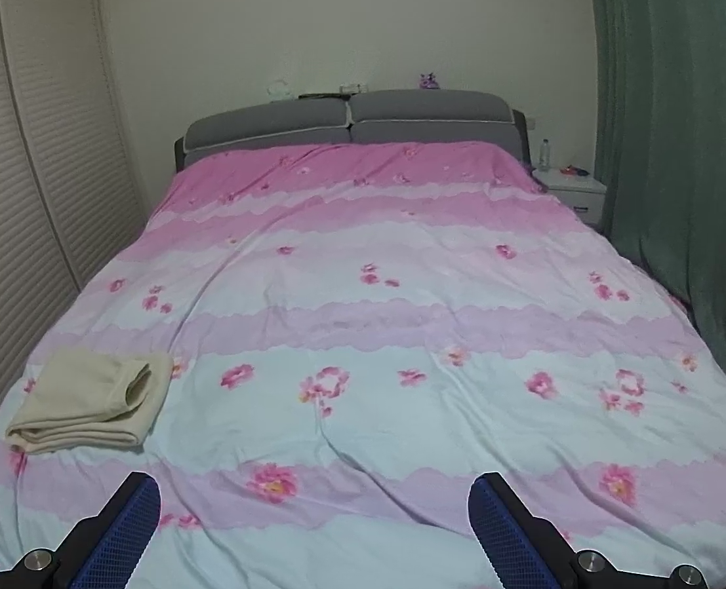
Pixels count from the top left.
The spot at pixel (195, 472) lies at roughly 0.56 metres from the camera.
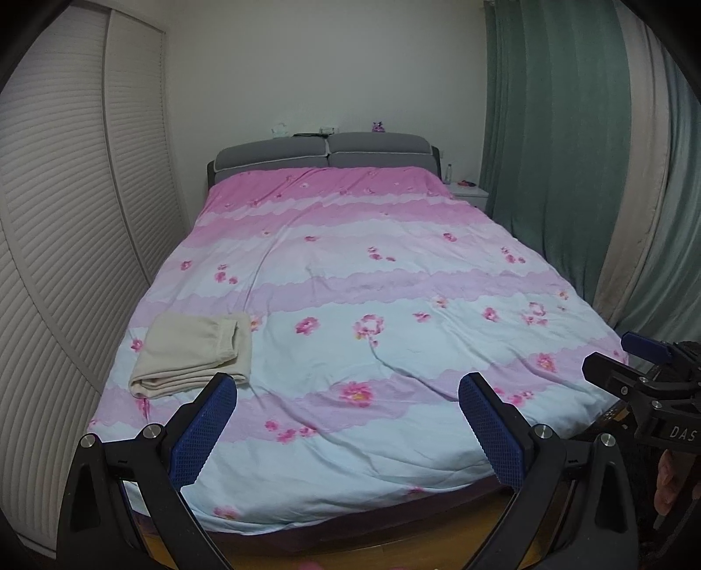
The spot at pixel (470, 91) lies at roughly 1.81 metres from the camera.
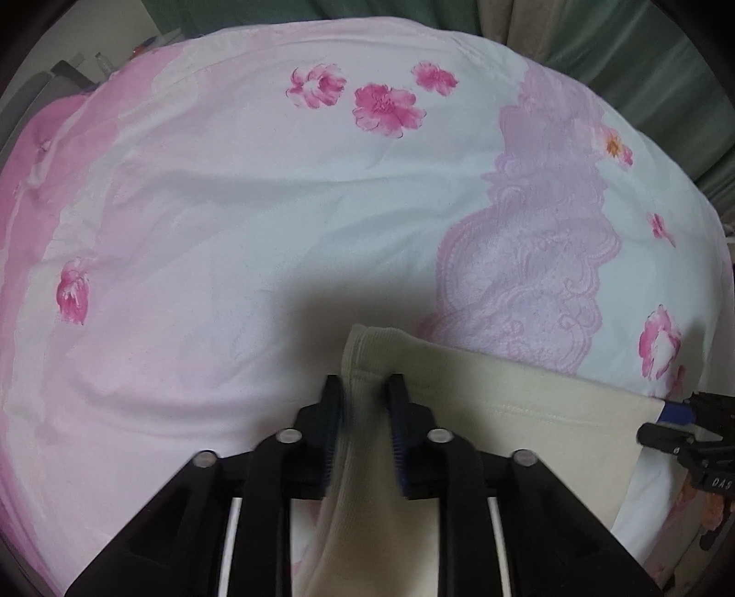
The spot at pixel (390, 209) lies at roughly 0.14 metres from the camera.
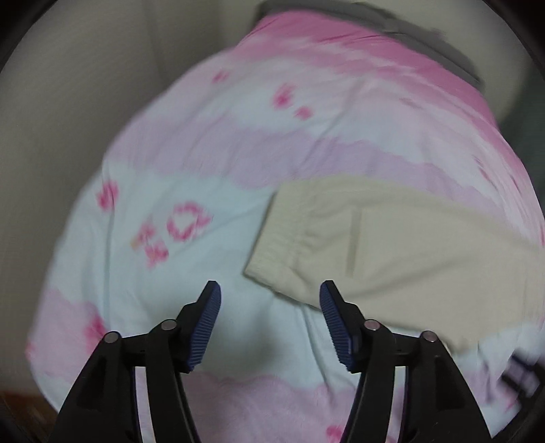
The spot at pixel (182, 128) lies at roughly 0.34 metres from the camera.
